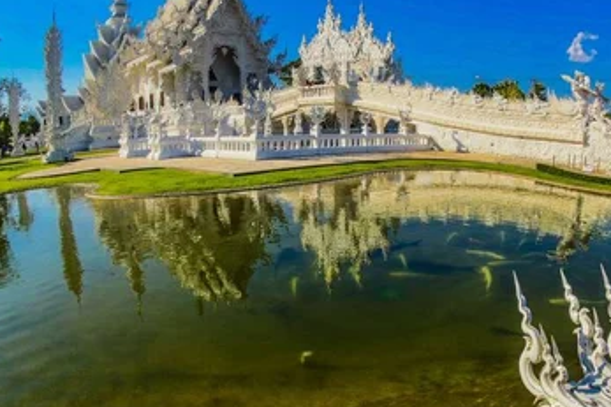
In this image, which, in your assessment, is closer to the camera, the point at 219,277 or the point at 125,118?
the point at 219,277

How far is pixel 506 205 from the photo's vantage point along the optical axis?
22.9 meters

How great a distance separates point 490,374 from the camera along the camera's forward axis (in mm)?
9285

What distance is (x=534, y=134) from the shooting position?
118ft

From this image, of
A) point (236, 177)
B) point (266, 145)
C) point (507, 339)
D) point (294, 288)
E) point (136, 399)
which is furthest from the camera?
point (266, 145)

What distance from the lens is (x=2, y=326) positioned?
11945mm

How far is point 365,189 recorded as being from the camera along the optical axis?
2631cm

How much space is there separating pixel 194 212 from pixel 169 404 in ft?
43.1

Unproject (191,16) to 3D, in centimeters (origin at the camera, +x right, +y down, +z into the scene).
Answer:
(-945, -1557, 5406)

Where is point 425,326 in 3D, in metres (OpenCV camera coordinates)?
(2.28, 2.34, 11.24)

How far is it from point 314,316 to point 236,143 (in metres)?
23.6

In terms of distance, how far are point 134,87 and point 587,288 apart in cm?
5344

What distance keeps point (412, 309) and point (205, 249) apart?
22.2 ft

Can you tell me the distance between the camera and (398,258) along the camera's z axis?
617 inches

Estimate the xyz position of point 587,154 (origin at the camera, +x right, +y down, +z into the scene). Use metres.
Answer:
(15.82, -2.80, 33.12)

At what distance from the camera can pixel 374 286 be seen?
13.5 meters

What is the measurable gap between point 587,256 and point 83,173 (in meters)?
24.7

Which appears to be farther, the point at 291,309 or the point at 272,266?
the point at 272,266

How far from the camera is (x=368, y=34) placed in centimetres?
5773

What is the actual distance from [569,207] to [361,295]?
13848 millimetres

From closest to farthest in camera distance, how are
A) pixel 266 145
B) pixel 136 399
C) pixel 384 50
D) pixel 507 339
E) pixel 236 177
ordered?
1. pixel 136 399
2. pixel 507 339
3. pixel 236 177
4. pixel 266 145
5. pixel 384 50

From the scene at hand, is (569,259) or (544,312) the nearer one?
(544,312)

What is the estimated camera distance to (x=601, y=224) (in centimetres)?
2027
